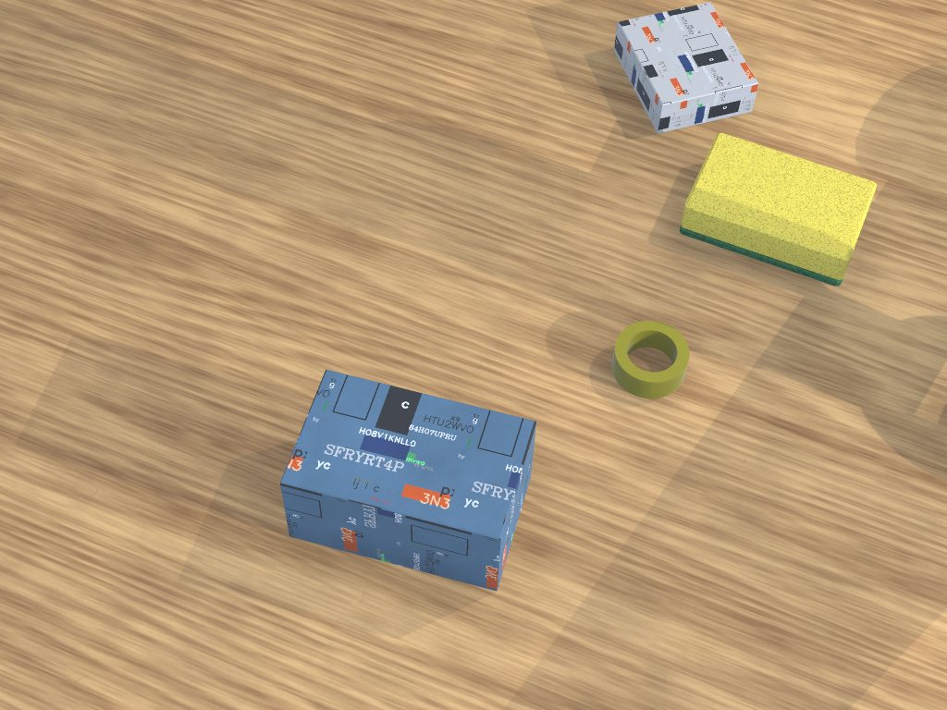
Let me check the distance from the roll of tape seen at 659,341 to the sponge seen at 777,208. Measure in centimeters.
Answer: 12.7 centimetres
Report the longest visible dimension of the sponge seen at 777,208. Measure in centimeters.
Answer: 11.3 centimetres
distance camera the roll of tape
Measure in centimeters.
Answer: 96.4 centimetres
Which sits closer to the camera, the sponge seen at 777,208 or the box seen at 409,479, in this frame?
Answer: the box
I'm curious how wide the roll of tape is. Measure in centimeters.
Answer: 4.6 centimetres
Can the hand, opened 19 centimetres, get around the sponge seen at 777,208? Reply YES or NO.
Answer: YES
